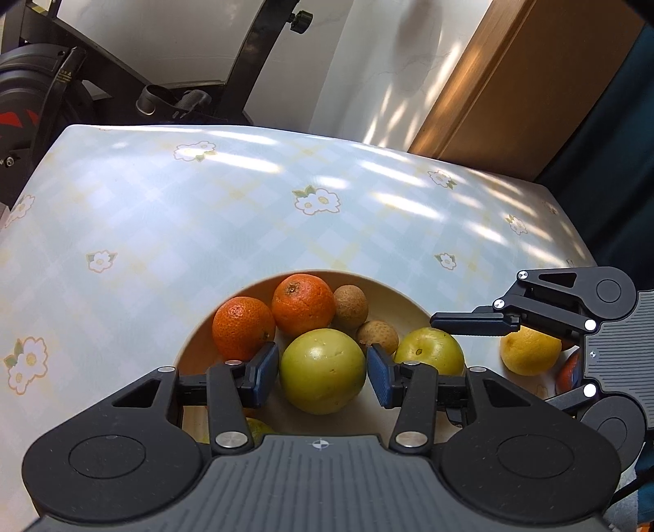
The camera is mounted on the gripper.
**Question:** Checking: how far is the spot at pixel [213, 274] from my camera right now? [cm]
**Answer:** about 20.7 centimetres

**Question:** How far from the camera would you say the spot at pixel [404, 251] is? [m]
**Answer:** about 0.276 metres

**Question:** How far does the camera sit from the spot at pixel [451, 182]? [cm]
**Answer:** about 38.0 centimetres

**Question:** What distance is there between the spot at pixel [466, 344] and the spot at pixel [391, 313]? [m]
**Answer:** about 0.088 metres

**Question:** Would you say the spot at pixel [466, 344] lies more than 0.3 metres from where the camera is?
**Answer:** no

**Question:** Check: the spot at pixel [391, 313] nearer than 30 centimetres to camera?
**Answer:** yes

